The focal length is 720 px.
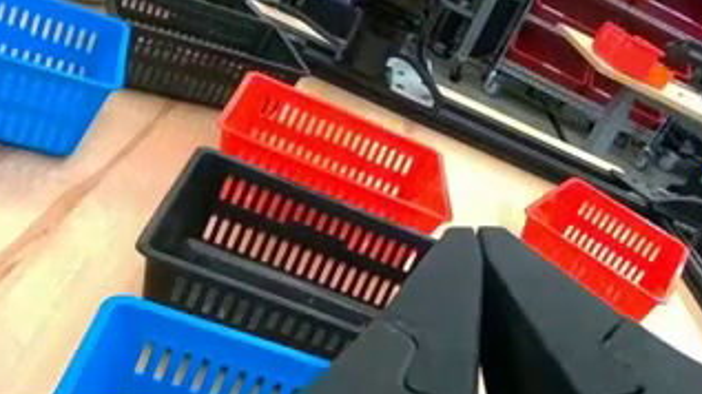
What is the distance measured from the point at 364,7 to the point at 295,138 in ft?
0.814

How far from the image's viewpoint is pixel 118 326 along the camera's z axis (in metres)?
0.250

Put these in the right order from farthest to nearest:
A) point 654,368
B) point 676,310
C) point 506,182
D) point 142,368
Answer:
point 506,182
point 676,310
point 142,368
point 654,368

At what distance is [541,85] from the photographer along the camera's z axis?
4437mm

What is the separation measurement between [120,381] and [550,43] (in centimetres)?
447.7

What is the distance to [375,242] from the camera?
1.333ft

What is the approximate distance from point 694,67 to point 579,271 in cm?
304.4

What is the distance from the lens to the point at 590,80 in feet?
14.546

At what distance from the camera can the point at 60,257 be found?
0.355 meters

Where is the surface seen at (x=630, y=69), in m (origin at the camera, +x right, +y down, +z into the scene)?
(1.004, -0.458, 2.495)

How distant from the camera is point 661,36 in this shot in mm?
4328

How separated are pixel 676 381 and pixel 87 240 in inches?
13.80

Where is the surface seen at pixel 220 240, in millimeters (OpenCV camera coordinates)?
(-70, 22, 404)

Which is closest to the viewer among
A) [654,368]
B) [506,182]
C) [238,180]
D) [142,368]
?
[654,368]

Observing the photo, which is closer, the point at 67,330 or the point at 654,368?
the point at 654,368

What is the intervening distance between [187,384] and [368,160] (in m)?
0.285

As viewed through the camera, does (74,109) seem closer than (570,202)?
Yes

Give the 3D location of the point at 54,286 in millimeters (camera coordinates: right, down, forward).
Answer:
(-132, 39, 338)

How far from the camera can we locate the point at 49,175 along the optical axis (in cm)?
40.8

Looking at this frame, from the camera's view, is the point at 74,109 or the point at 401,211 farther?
the point at 401,211

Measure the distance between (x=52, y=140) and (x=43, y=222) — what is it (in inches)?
2.38

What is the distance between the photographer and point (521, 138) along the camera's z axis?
0.807 metres

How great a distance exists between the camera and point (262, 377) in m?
0.271
